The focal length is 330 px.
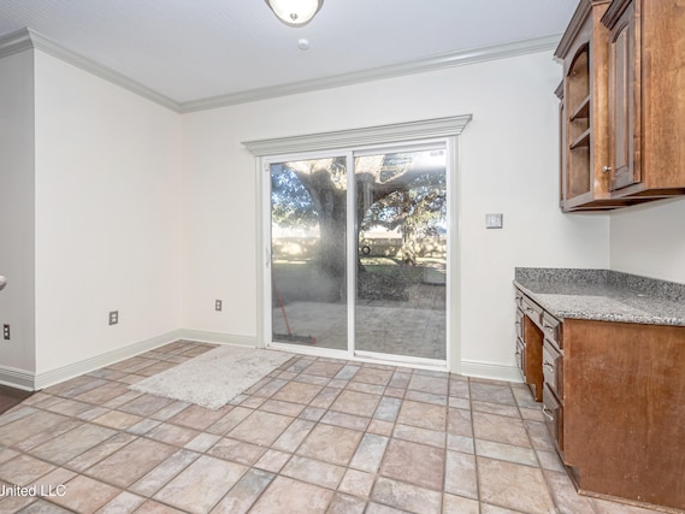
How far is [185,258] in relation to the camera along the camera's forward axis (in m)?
3.80

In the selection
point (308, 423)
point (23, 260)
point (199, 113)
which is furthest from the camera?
point (199, 113)

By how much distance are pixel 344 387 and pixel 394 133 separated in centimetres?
217

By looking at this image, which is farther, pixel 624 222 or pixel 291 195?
pixel 291 195

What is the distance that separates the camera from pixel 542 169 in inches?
100

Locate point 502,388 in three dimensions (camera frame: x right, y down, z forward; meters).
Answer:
(1.23, 1.01, 2.52)

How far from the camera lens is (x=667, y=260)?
5.80 ft

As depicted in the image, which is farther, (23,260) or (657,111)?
(23,260)

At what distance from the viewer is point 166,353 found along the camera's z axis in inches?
131

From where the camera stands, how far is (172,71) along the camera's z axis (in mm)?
3048

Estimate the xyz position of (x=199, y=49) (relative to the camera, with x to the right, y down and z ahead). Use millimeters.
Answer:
(-1174, -1696, 2705)

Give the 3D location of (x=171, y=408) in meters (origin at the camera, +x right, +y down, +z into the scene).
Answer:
(-1.15, 1.02, 2.23)

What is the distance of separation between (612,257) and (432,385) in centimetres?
163

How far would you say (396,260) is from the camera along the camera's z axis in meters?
3.00

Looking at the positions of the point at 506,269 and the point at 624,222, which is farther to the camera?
the point at 506,269

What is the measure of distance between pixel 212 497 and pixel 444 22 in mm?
3153

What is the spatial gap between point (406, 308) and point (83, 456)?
7.86 ft

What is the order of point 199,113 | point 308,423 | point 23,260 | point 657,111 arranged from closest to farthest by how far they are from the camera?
point 657,111, point 308,423, point 23,260, point 199,113

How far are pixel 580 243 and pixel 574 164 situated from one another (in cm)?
69

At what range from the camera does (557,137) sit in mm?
2493

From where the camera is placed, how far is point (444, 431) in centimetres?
195

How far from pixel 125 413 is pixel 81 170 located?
2051 millimetres

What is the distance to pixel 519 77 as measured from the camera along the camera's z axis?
259 centimetres
